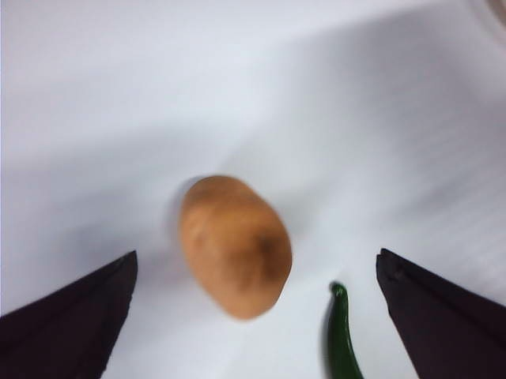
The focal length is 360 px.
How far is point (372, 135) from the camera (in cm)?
32.0
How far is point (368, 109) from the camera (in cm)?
32.8
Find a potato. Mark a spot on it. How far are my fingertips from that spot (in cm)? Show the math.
Where the fingertips would meet: at (258, 262), depth: about 13.3 cm
Potato: at (236, 245), depth: about 20.3 cm
Ahead = object depth - fingertip depth = 20.3 - 13.3 = 7.0 cm
Right of the fingertips: about -1.3 cm
Down from the fingertips: about 0.5 cm
Straight-line distance = sqrt(ahead^2 + right^2 + down^2) = sqrt(7.0^2 + (-1.3)^2 + 0.5^2) = 7.1 cm
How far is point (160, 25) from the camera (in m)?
0.315
